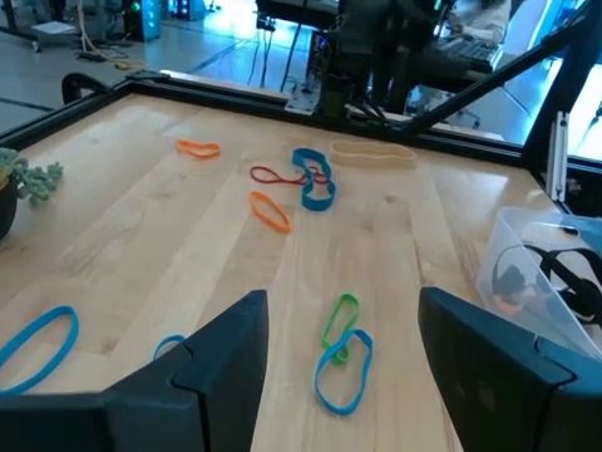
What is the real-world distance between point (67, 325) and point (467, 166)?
0.61 meters

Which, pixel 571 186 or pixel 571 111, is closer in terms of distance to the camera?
pixel 571 111

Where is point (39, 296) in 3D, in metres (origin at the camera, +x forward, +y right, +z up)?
(0.306, -0.198, -0.054)

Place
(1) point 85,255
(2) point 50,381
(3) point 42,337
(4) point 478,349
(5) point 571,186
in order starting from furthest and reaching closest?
(5) point 571,186 > (1) point 85,255 > (3) point 42,337 > (2) point 50,381 > (4) point 478,349

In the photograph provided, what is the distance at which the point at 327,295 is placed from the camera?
358 millimetres

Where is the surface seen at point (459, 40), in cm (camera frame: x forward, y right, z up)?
(123.6, 48.5, 56.6)

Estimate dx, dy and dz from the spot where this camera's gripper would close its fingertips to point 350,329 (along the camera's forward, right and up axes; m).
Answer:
(0.214, 0.028, -0.062)

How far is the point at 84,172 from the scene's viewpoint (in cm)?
46.8

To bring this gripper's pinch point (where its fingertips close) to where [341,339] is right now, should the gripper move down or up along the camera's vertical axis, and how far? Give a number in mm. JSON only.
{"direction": "down", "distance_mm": 68}

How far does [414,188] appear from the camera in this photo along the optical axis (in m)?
0.57

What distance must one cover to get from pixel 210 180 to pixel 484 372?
1.499ft

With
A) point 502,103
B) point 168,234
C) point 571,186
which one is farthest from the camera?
point 502,103

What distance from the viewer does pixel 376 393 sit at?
280mm

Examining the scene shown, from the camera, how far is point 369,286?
14.82 inches

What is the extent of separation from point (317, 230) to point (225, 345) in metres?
0.37

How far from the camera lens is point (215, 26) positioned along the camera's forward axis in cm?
517.8

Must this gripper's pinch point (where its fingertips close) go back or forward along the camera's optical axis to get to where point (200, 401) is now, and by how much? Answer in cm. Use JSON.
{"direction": "back", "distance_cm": 5.2}

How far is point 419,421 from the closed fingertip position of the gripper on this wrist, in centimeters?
20.4

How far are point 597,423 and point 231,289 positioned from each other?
1.026ft

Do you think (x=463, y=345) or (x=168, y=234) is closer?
(x=463, y=345)

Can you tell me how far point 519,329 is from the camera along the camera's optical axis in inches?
3.05

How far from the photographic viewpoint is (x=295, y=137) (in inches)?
25.88

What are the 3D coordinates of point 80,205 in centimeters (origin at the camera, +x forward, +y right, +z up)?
(41.4, -22.4, 2.1)

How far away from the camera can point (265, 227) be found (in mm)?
431

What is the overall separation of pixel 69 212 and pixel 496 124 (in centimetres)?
326.8

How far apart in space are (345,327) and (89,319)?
19.4cm

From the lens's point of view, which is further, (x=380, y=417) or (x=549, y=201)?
(x=549, y=201)
